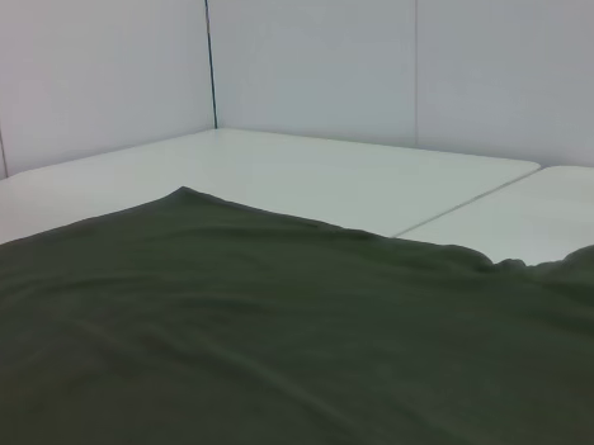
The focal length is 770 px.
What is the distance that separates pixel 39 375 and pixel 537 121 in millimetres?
704

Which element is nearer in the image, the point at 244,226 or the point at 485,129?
the point at 244,226

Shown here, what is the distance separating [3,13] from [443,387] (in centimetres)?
79.9

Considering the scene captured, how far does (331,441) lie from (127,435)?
4.27 inches

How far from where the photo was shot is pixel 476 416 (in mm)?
417

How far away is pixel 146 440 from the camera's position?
1.329 feet

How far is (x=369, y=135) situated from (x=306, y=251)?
484mm

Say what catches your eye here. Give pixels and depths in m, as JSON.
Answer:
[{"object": "shirt", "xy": [253, 372], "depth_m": 0.471}]

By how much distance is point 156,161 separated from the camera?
106.9 centimetres

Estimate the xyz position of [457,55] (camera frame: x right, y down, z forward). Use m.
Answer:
(0.207, -0.217, 1.008)

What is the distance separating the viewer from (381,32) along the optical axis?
106.6cm

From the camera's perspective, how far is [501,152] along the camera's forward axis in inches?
39.66

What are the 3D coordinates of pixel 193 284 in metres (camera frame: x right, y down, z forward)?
(-0.082, 0.049, 0.610)

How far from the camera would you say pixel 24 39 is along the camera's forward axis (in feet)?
3.335

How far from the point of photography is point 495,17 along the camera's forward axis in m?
0.964

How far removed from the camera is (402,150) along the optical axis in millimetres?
1071

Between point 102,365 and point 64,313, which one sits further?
point 64,313

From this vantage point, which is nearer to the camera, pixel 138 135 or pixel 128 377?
pixel 128 377
